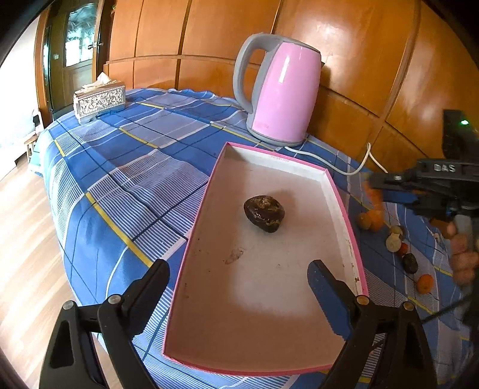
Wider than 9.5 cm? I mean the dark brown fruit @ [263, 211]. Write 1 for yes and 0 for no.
0

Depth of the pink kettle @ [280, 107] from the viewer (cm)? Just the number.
32.8

